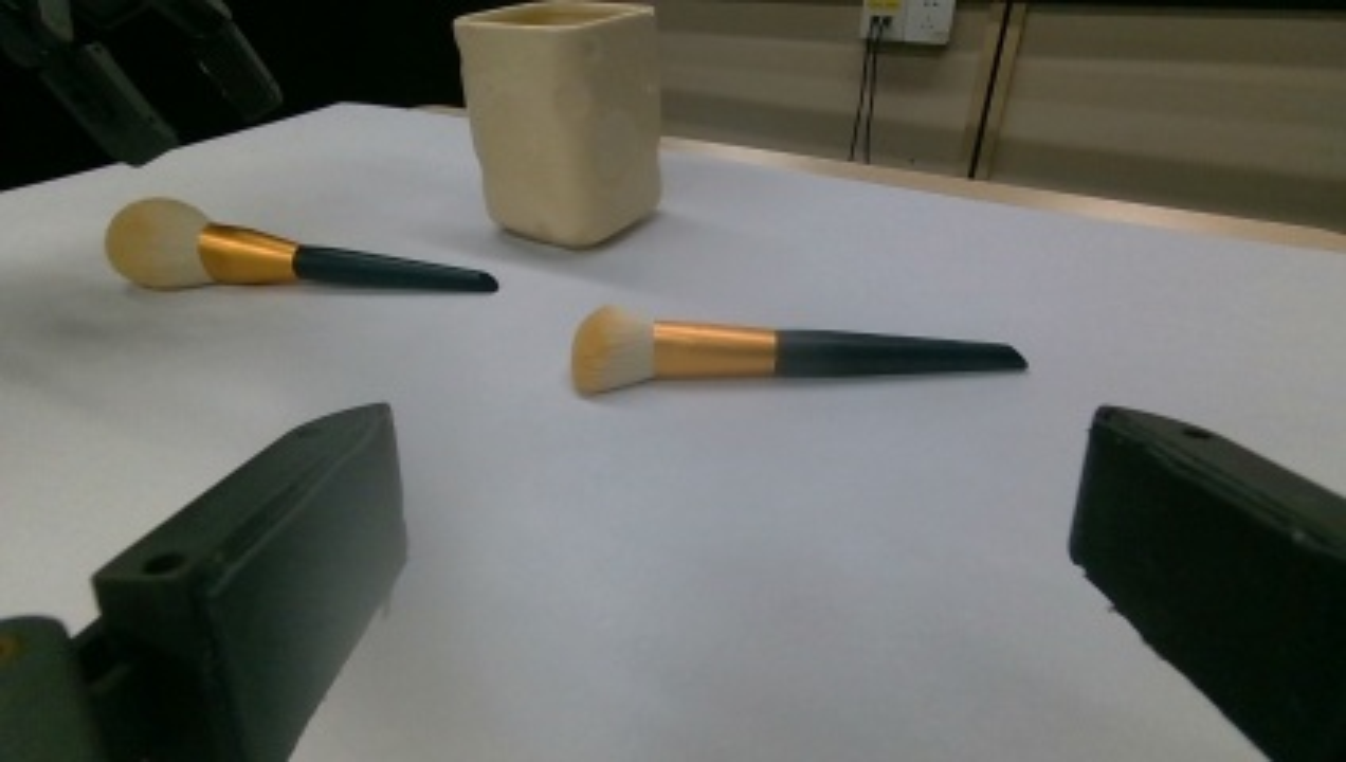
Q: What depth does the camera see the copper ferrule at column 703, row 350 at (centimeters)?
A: Approx. 25.9 cm.
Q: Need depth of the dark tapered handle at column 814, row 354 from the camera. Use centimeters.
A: Approx. 26.0 cm.
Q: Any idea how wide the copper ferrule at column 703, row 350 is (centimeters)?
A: Approx. 1.9 cm.
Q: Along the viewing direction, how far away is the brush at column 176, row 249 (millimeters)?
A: Approx. 330 mm.
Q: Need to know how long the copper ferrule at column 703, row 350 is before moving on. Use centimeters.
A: Approx. 4.5 cm.
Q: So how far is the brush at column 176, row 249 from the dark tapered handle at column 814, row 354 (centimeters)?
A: Approx. 30.5 cm.
